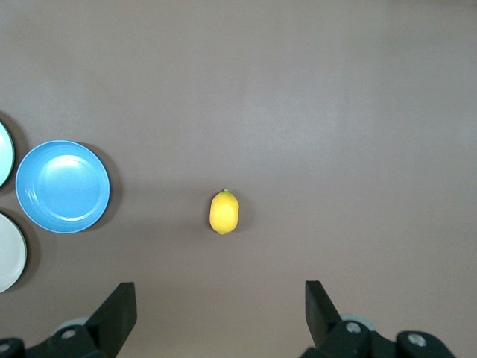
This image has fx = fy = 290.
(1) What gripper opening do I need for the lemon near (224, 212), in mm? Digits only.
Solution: 58
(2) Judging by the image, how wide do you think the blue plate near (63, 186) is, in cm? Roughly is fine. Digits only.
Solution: 20
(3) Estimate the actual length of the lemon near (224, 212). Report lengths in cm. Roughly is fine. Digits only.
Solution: 9
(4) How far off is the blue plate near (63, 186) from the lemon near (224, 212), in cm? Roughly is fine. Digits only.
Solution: 36
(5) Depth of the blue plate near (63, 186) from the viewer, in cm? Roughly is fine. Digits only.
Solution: 62
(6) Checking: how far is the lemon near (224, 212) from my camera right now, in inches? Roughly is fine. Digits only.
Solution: 22
